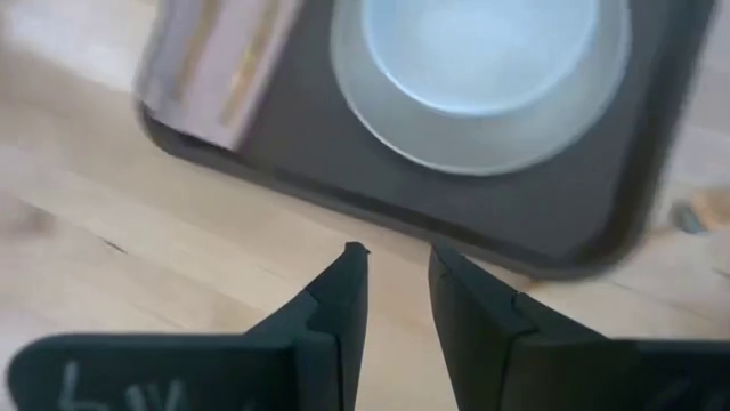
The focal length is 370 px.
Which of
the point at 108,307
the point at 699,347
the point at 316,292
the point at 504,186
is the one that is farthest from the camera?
the point at 108,307

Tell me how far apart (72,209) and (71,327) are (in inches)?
4.64

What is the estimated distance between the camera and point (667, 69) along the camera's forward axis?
0.944 ft

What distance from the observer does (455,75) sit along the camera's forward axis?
30.3 cm

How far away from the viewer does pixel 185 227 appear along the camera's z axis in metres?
0.351

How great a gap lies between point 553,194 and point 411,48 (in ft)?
0.555

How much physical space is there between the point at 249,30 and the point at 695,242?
427 mm

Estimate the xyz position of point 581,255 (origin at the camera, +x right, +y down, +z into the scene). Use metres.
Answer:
(0.173, 0.040, 0.288)

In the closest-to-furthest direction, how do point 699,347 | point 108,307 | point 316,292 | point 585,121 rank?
1. point 699,347
2. point 316,292
3. point 585,121
4. point 108,307

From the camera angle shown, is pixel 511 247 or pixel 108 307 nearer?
pixel 511 247

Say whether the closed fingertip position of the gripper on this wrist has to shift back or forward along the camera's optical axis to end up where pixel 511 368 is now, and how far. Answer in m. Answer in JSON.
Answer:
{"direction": "back", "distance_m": 0.051}

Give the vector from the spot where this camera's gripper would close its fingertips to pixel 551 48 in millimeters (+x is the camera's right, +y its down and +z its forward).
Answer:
(111, -119, 125)

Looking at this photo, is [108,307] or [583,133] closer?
[583,133]

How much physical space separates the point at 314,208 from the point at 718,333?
32.7 cm

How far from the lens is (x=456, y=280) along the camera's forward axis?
0.079 meters

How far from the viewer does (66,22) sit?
403 mm

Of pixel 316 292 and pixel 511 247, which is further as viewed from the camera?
pixel 511 247

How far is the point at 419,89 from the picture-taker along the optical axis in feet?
0.832

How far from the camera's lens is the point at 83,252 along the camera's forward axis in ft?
1.201

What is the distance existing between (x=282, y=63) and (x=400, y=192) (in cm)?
17.0

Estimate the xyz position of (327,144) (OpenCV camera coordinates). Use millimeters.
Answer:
(-32, -55, 336)

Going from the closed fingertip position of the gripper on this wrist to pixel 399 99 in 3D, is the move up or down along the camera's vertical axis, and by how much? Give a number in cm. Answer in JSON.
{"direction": "up", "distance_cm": 10.6}

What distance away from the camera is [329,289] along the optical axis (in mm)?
74

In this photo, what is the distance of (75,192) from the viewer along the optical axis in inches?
14.80

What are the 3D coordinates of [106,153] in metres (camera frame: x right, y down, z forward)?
(-0.265, -0.052, 0.375)

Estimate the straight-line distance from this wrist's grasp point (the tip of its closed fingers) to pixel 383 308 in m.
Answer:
0.215

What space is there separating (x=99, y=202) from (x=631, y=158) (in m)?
0.491
